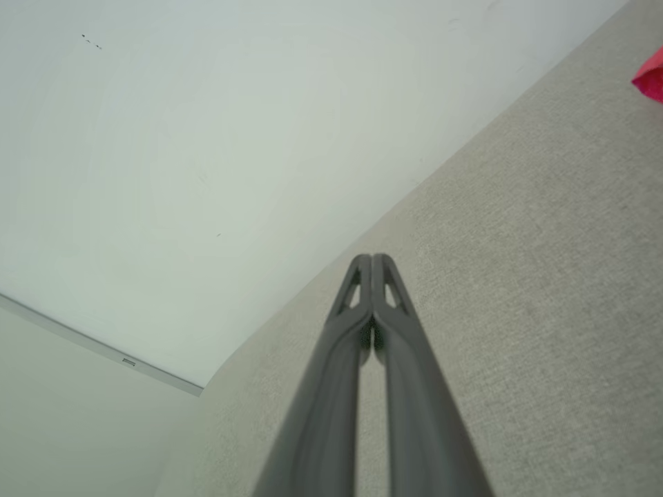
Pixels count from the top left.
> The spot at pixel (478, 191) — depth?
From the lens, the spot at pixel (478, 191) is about 31.2 centimetres away.
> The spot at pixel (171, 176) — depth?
From the lens, the spot at pixel (171, 176) is about 71.0 centimetres away.
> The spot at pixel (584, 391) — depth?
From the lens, the spot at pixel (584, 391) is about 15.0 centimetres away.
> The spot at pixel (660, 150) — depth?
From the lens, the spot at pixel (660, 150) is about 17.9 centimetres away.
